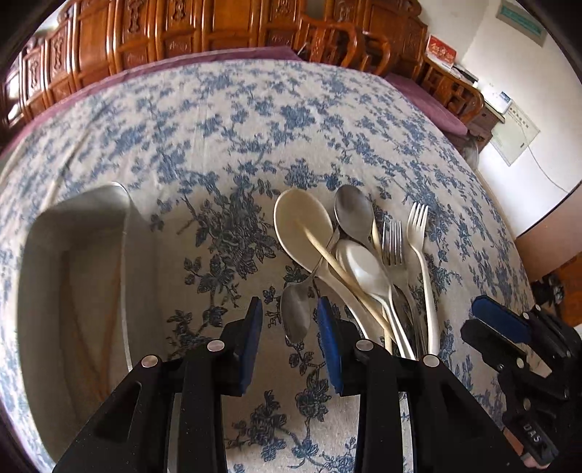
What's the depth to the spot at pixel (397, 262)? 0.188 metres
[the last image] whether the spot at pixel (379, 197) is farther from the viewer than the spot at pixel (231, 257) yes
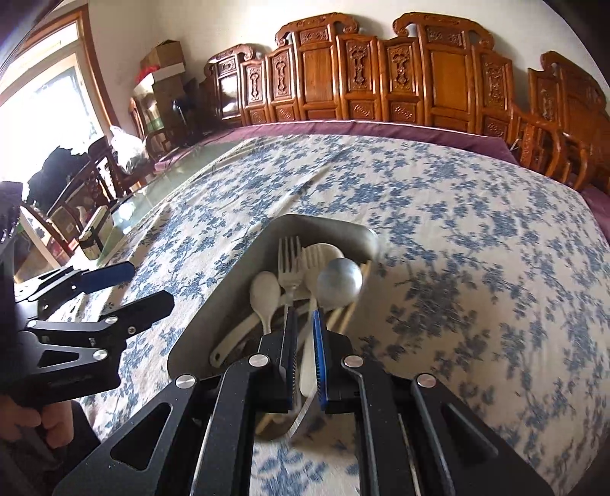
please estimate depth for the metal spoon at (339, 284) 0.214 metres
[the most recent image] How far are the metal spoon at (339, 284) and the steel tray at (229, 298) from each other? 0.107 metres
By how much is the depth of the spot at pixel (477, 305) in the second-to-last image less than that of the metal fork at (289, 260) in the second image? 0.138 metres
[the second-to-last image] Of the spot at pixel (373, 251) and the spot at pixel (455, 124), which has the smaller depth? the spot at pixel (373, 251)
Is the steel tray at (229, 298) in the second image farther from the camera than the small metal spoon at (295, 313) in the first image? yes
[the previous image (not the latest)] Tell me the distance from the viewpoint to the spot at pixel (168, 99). 0.257 metres
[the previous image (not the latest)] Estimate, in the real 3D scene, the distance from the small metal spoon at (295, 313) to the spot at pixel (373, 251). 0.087 metres
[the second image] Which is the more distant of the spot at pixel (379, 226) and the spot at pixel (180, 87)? the spot at pixel (180, 87)
